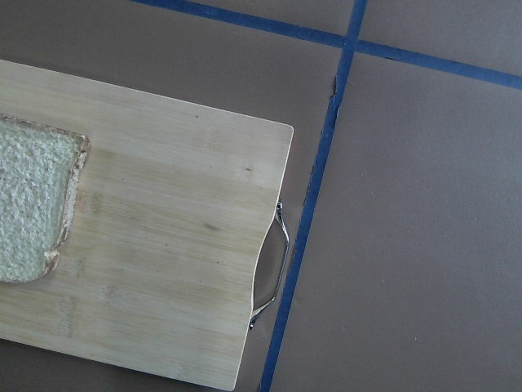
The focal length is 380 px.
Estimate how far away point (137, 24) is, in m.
0.33
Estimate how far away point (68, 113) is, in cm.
32.1
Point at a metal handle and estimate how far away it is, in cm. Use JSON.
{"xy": [256, 312], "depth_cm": 34.4}
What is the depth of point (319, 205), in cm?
33.6
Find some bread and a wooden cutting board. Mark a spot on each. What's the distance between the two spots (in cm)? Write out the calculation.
Bread: pixel (42, 157), depth ≈ 31.9 cm
Wooden cutting board: pixel (149, 290), depth ≈ 33.5 cm
Difference in the image plane ≈ 14.5 cm
Depth difference = 33.5 − 31.9 = 1.6 cm
Total distance = √(difference in the image plane² + depth difference²) = √(14.5² + 1.6²) = 14.6 cm
